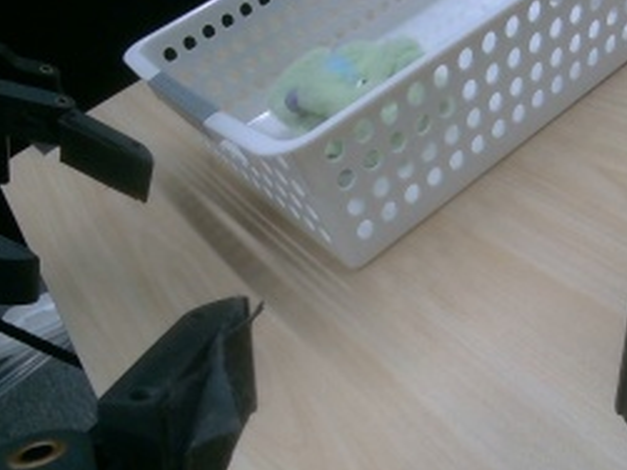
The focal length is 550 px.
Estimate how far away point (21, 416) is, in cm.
123.3
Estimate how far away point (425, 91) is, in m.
0.234
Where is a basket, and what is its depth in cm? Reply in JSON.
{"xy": [355, 176], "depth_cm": 23.6}
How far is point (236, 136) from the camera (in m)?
0.226
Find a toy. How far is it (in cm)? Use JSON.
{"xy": [333, 73], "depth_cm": 31.2}
